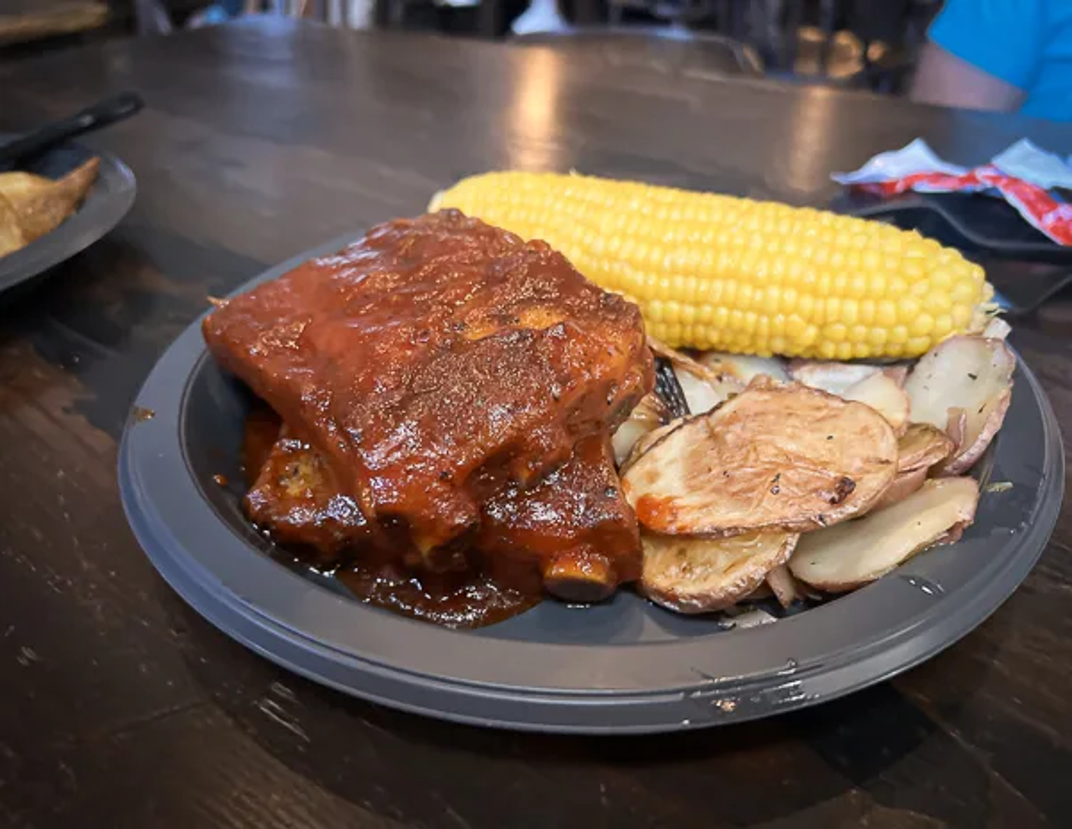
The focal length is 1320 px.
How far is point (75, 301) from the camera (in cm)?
51.2
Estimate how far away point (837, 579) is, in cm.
33.2
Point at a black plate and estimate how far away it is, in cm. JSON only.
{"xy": [556, 640], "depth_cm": 32.7}
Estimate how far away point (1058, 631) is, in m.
0.35
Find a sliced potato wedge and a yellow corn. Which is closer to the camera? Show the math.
Sliced potato wedge: at (765, 465), depth ≈ 34.4 cm
Yellow corn: at (740, 263), depth ≈ 43.7 cm
Comparison: 34.4 < 43.7
Closer: sliced potato wedge
